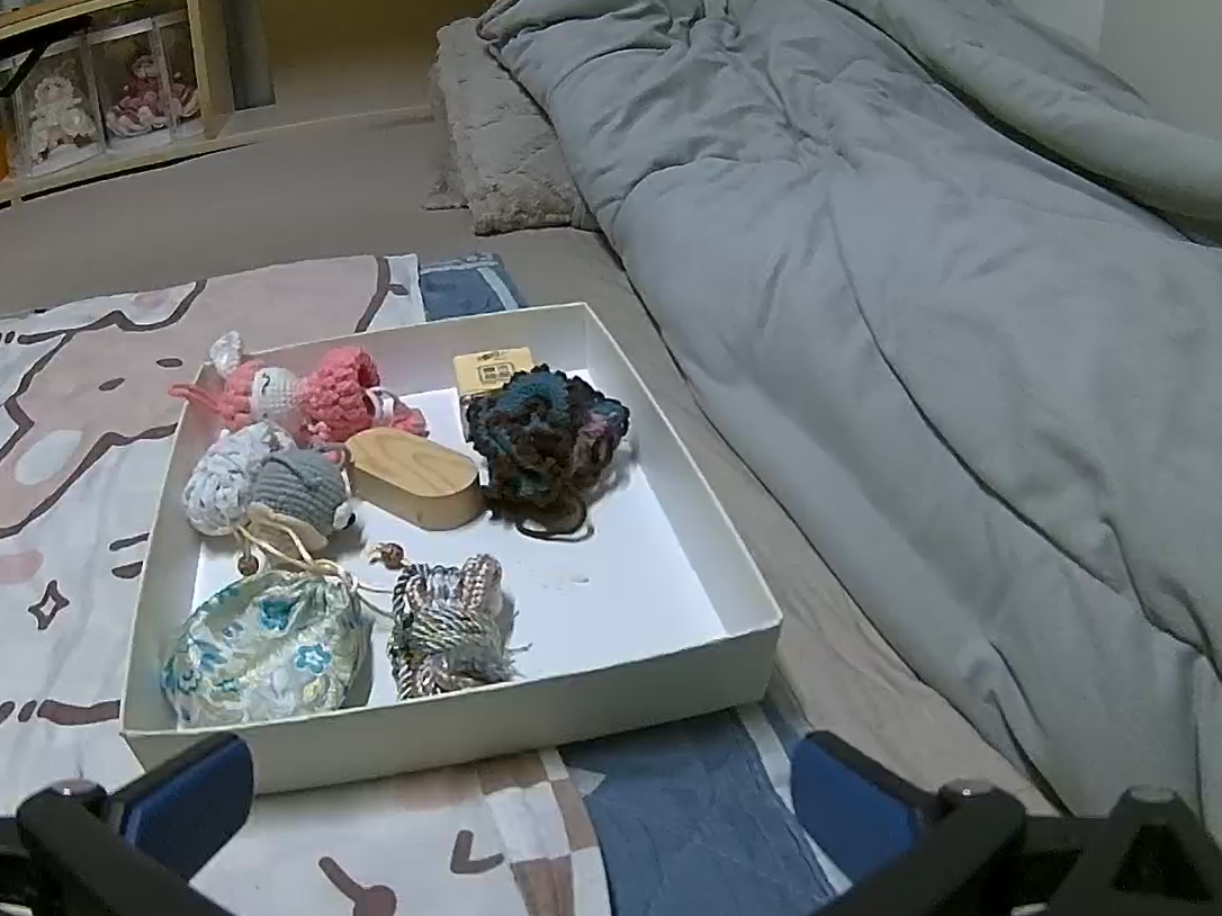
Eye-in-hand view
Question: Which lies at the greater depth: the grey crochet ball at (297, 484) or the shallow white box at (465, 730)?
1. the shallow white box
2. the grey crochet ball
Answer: 2

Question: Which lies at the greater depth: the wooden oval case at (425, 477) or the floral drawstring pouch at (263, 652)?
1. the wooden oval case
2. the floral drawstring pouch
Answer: 1

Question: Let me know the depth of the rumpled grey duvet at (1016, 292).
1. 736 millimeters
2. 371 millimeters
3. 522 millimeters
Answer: 2

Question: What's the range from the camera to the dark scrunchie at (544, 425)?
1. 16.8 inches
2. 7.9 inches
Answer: 1

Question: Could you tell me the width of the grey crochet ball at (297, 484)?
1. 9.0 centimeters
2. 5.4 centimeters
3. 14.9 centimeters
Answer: 2

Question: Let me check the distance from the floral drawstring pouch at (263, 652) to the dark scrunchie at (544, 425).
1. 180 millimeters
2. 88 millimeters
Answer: 1

